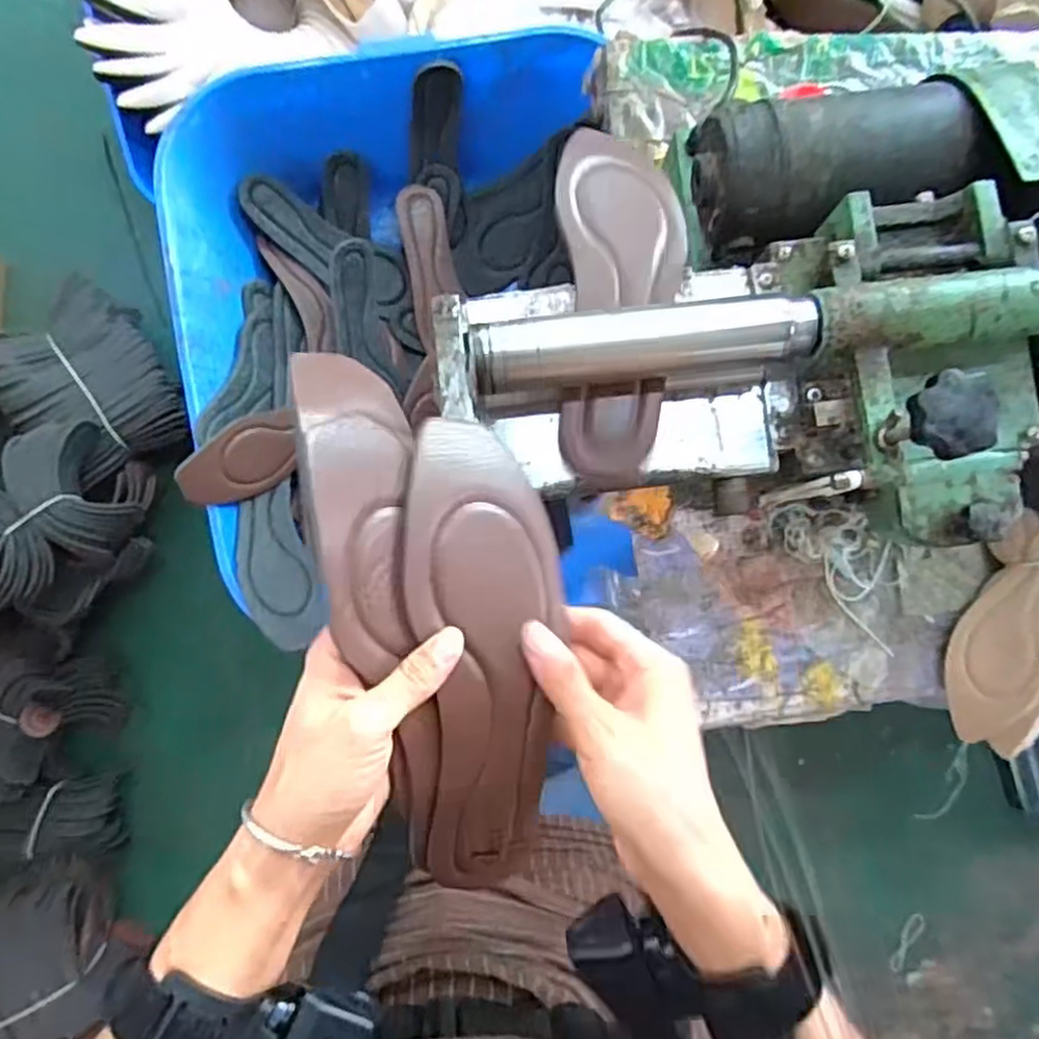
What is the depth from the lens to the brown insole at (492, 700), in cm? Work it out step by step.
Edge pixels: (483, 426), (483, 887)
True size parallel to the image plane ≈ 21.8 cm
Size in the image = 887 - 426 = 461 px
Focal length ≈ 730 px
Depth = focal length · true size / size in the image = 730 · 21.8 / 461 = 34.5 cm
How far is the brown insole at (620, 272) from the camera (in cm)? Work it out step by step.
Edge pixels: (616, 138), (622, 486)
True size parallel to the image plane ≈ 20.8 cm
Size in the image = √((622 - 616)² + (486 - 138)²) = 348 px
Depth = focal length · true size / size in the image = 730 · 20.8 / 348 = 43.6 cm
